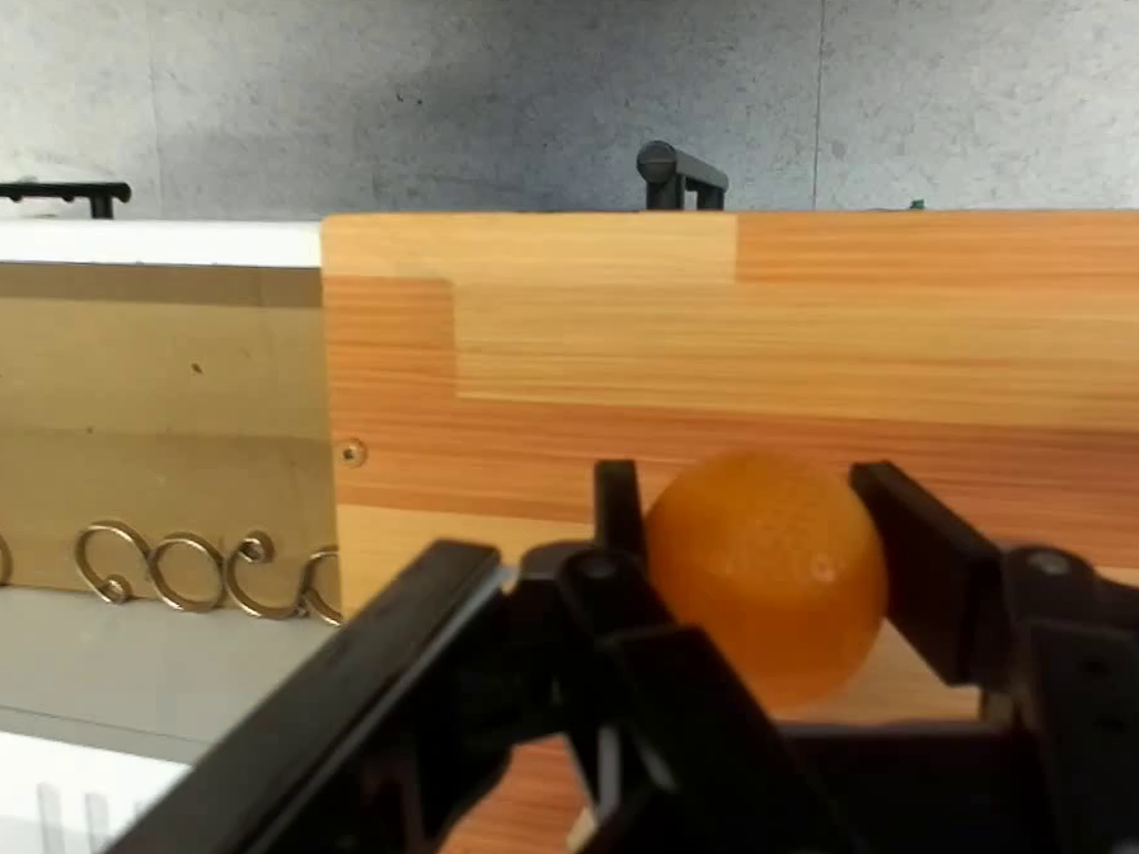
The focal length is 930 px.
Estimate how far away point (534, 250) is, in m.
0.225
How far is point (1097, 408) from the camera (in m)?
0.202
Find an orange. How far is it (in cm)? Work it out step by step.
Pixel: (764, 540)
Opposite edges: (682, 473), (866, 654)
Size in the image = √((866 - 682)² + (654 - 473)²) = 258 px
Real size ≈ 4.3 cm
Distance = focal length · real size / size in the image = 930 · 4.3 / 258 = 15.5 cm
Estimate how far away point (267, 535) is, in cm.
37.6
